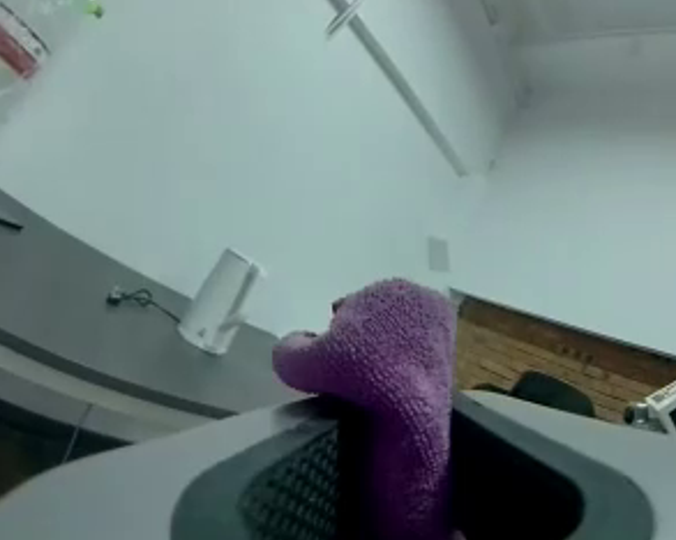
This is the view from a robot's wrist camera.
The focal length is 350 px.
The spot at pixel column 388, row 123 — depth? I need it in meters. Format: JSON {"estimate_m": 1.64}
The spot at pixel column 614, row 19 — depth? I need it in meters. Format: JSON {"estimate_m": 1.33}
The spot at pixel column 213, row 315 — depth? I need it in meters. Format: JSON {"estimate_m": 0.89}
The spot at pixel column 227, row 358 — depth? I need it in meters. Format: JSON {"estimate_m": 0.93}
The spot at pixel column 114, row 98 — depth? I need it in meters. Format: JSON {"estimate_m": 0.98}
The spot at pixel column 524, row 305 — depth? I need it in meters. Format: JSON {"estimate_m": 1.70}
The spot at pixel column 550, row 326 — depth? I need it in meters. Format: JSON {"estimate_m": 1.64}
